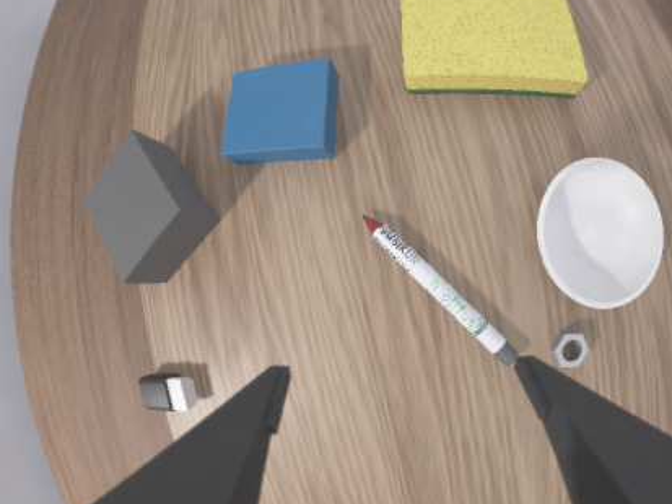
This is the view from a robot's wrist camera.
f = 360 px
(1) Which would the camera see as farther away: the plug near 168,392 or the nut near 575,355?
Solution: The plug is further away.
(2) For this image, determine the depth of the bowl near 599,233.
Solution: I'd estimate 16.8 centimetres.
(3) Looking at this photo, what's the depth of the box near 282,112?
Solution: Approximately 20.0 centimetres.
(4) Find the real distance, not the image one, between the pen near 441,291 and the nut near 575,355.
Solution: My estimate is 9.1 centimetres.
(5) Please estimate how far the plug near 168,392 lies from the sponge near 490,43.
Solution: Approximately 30.3 centimetres.
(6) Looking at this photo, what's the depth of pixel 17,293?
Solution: 31.2 centimetres or so.
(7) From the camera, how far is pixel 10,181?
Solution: Estimated at 35.0 centimetres.
